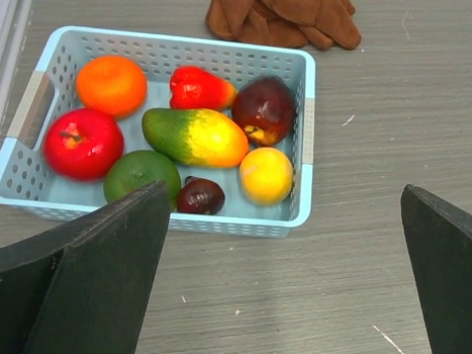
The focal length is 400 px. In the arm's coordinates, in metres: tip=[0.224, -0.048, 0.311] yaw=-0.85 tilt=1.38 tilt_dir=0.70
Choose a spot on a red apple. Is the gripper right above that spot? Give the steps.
Red apple: pixel (264, 110)
Where the gripper would land: (258, 298)
Offset right in the picture ≈ -0.003 m
Offset up in the picture ≈ 0.184 m
Picture right, in the arm's axes = (cos(yaw), sin(yaw)) = (cos(-0.85), sin(-0.85)) = (0.660, -0.751)
Picture up, in the arm's axes = (-sin(yaw), cos(yaw)) = (0.751, 0.660)
Move = offset right · picture right + offset up · picture up = -0.003 · (0.660, -0.751) + 0.184 · (0.751, 0.660) = (0.136, 0.124) m
Target = tip + move = (0.224, -0.048) + (0.136, 0.124) = (0.360, 0.076) m
Length of the move = √(0.136² + 0.124²) = 0.184 m
Lined up (within 0.02 m)? 0.184 ≥ 0.02, so no
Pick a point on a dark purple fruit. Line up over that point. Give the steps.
Dark purple fruit: pixel (201, 196)
Where the gripper would land: (258, 298)
Offset right in the picture ≈ -0.063 m
Offset up in the picture ≈ 0.092 m
Picture right, in the arm's axes = (cos(yaw), sin(yaw)) = (cos(-0.85), sin(-0.85)) = (0.660, -0.751)
Picture up, in the arm's axes = (-sin(yaw), cos(yaw)) = (0.751, 0.660)
Move = offset right · picture right + offset up · picture up = -0.063 · (0.660, -0.751) + 0.092 · (0.751, 0.660) = (0.028, 0.108) m
Target = tip + move = (0.224, -0.048) + (0.028, 0.108) = (0.252, 0.060) m
Length of the move = √(0.028² + 0.108²) = 0.112 m
Lined up already (within 0.02 m)? 0.112 ≥ 0.02, so no
